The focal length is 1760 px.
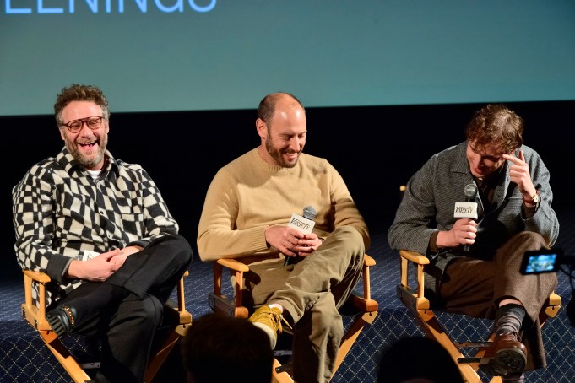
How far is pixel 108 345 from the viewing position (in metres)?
6.31

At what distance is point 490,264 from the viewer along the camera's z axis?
702cm

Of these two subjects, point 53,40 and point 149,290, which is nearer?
point 149,290

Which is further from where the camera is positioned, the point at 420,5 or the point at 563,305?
the point at 420,5

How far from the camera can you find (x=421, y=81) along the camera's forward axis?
1096cm

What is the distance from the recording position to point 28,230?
21.8 ft

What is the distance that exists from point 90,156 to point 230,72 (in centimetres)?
361

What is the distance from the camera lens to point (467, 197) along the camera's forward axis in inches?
276

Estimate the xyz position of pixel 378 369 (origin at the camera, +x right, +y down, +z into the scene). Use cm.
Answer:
(18, 34, 339)

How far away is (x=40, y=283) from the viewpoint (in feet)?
20.7

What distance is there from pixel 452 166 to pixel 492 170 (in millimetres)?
225

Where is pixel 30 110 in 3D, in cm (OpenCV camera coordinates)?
(-147, -46, 1002)

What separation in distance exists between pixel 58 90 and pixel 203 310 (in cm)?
259

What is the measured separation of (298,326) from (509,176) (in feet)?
3.94

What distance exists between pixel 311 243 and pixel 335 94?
4.14 metres

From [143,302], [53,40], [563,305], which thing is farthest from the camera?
[53,40]

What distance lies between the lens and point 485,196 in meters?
7.22

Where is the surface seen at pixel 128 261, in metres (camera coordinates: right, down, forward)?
(-0.59, 0.26, 6.48)

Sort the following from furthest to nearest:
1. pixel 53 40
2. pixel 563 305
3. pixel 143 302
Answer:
pixel 53 40, pixel 563 305, pixel 143 302

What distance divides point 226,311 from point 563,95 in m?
4.98

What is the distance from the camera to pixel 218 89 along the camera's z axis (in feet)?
34.3

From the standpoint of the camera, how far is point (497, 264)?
692 cm

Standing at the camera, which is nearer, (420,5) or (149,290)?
(149,290)
